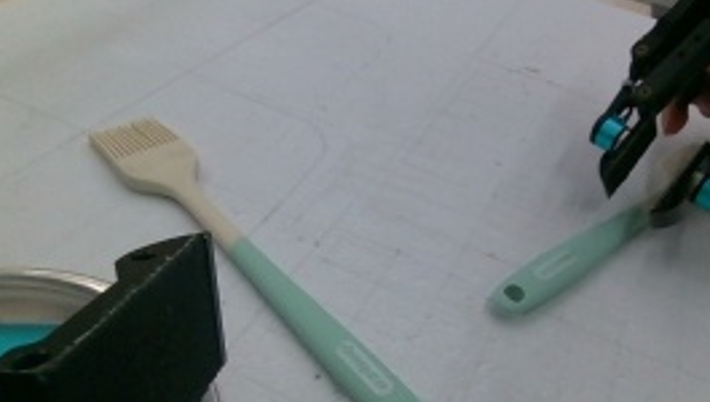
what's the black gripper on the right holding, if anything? a utensil with a mint green handle
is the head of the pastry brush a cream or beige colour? yes, it's cream
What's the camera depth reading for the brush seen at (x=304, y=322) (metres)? 0.205
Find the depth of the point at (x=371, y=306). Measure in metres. 0.220
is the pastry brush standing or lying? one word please lying
